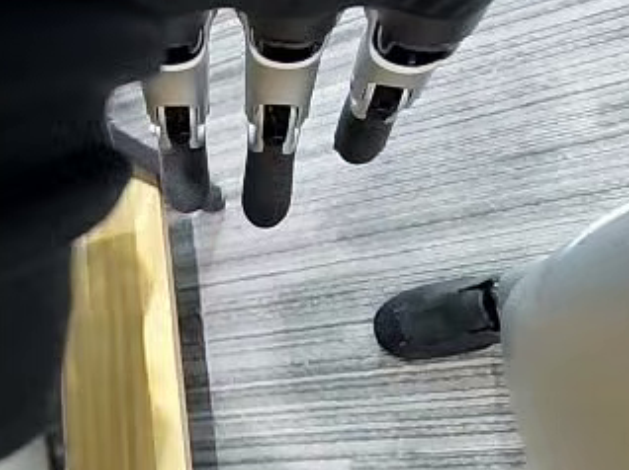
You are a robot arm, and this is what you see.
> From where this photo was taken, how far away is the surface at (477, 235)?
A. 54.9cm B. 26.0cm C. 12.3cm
A
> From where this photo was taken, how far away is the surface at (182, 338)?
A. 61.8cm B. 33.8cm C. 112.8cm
A
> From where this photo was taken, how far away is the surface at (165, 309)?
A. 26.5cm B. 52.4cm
B
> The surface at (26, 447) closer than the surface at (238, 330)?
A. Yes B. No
A
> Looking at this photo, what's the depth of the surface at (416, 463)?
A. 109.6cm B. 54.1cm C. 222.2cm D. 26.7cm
B
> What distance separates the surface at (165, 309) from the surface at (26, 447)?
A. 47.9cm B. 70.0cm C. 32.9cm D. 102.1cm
A
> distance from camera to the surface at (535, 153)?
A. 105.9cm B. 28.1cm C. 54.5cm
C
